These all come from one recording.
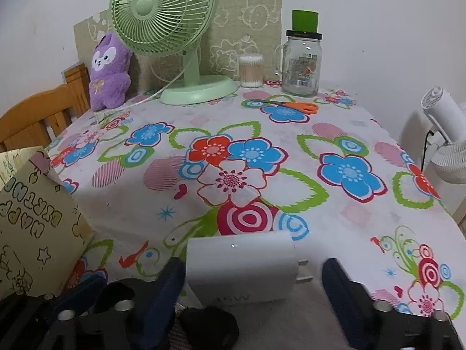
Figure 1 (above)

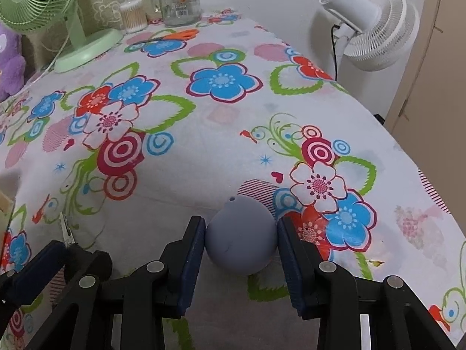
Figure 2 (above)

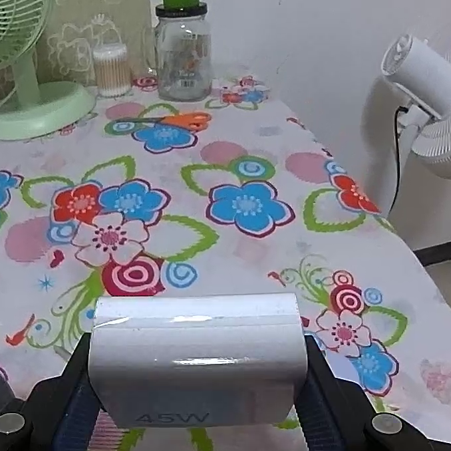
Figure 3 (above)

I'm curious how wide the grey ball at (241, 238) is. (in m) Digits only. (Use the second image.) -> 0.04
